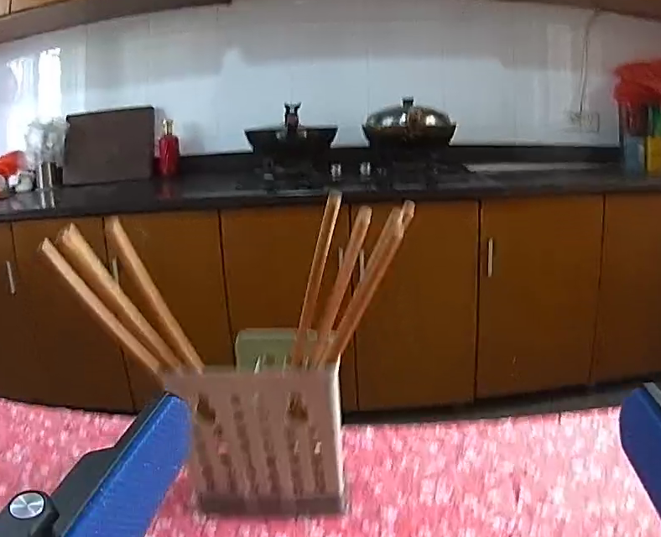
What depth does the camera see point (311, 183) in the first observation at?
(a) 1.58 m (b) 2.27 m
a
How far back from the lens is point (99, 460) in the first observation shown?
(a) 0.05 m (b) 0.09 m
b
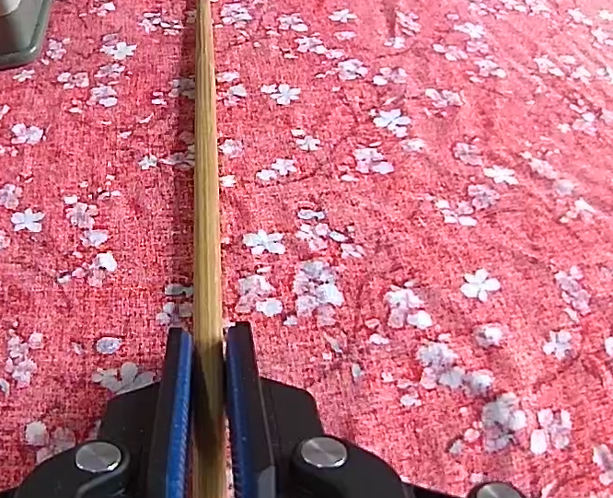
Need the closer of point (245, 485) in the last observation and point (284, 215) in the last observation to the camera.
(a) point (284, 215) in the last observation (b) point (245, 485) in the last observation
b
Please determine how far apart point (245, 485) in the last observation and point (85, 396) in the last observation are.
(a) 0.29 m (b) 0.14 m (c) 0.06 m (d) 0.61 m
c
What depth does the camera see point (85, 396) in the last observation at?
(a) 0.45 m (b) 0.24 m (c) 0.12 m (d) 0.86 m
c
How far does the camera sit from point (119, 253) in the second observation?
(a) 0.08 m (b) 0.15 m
b
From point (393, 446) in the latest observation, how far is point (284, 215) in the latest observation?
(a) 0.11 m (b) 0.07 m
b
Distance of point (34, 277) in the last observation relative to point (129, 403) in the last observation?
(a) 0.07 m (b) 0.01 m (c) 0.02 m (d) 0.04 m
a
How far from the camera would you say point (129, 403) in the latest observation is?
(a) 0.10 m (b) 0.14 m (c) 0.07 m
a
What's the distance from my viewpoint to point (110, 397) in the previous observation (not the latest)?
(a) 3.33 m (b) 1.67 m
b
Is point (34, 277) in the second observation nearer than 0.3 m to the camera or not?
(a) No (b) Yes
b
